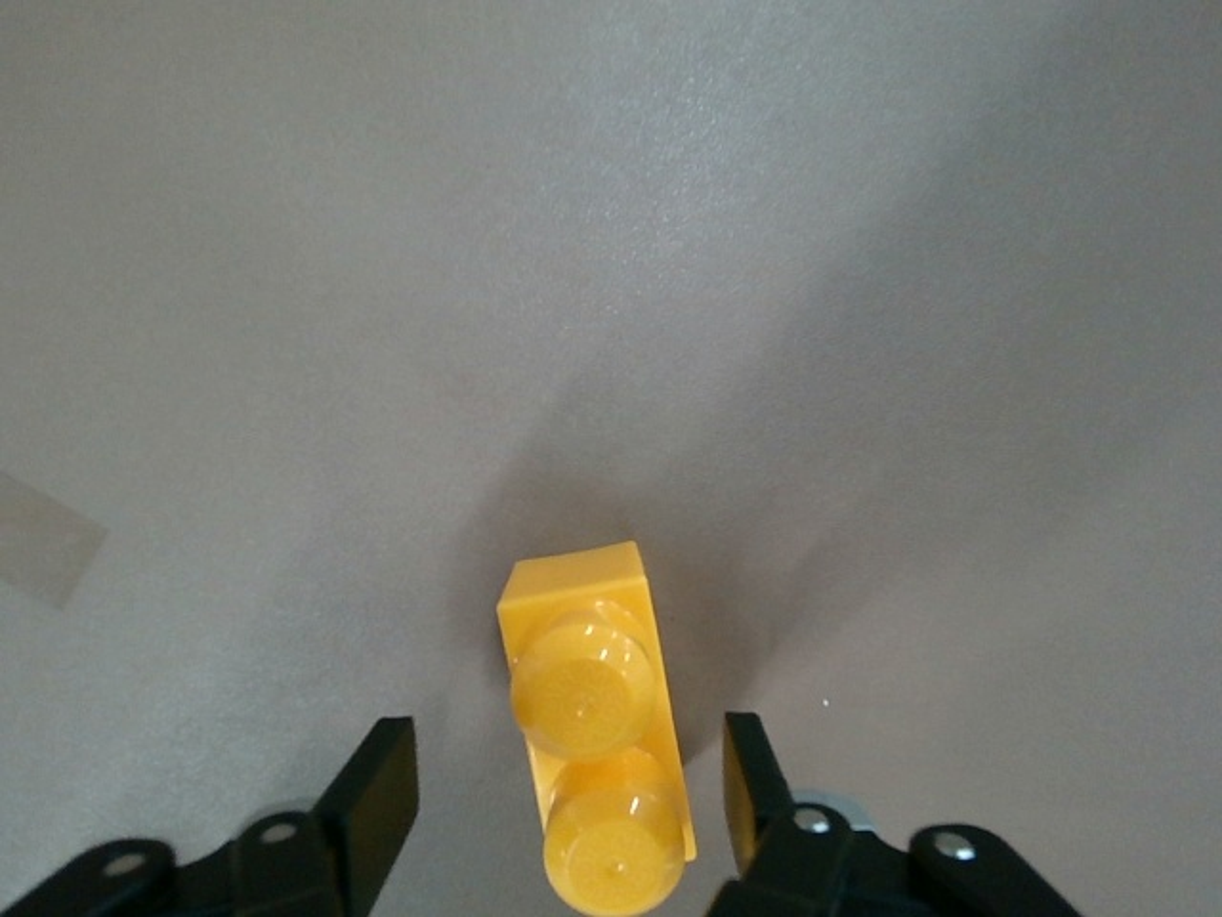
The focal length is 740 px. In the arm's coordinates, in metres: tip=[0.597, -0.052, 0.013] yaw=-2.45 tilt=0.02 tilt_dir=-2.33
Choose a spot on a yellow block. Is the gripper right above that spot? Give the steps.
Yellow block: at (589, 747)
Spot straight below the gripper: (570, 746)
Gap right in the picture ≈ 0.005 m
Gap up in the picture ≈ 0.012 m
Picture right, in the arm's axes = (cos(yaw), sin(yaw)) = (cos(-2.45), sin(-2.45)) = (-0.770, -0.638)
Picture up, in the arm's axes = (-sin(yaw), cos(yaw)) = (0.638, -0.770)
Move = gap right · picture right + gap up · picture up = 0.005 · (-0.770, -0.638) + 0.012 · (0.638, -0.770) = (0.004, -0.012) m
Goal = tip + move = (0.597, -0.052) + (0.004, -0.012) = (0.601, -0.064) m
Length of the move = √(0.004² + (-0.012)²) = 0.013 m
Lined up (within 0.02 m)? 0.013 < 0.02, so yes
